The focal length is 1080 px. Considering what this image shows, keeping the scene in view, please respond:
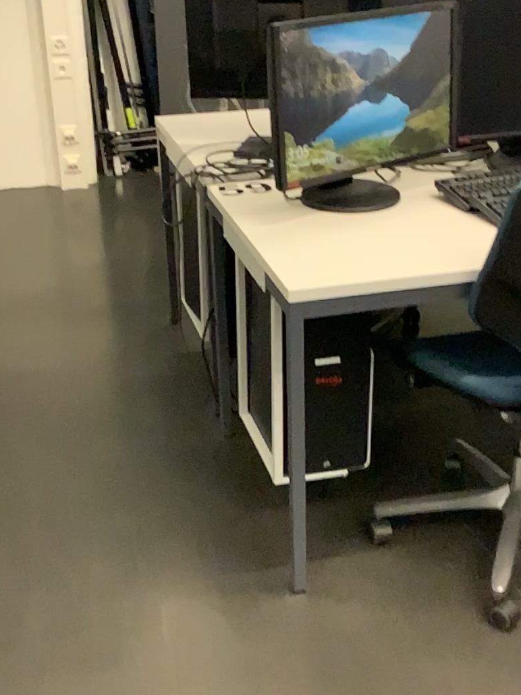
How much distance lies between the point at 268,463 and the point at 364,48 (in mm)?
1039

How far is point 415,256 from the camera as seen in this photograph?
2249 millimetres

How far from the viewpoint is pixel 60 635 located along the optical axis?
2.29m

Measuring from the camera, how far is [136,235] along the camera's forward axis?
15.3ft

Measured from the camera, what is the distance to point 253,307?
103 inches

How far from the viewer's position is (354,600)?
2368mm

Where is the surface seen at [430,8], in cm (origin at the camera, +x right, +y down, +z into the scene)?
(43, -85, 270)

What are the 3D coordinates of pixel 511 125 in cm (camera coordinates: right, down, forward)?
(65, -58, 277)

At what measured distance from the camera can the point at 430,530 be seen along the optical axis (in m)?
2.63

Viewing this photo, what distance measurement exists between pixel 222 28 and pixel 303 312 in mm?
1260

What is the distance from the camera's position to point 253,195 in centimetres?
271

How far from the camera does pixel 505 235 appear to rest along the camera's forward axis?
2065 millimetres

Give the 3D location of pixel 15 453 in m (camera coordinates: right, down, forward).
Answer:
(-0.68, 0.29, 3.00)

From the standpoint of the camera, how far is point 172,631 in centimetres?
230
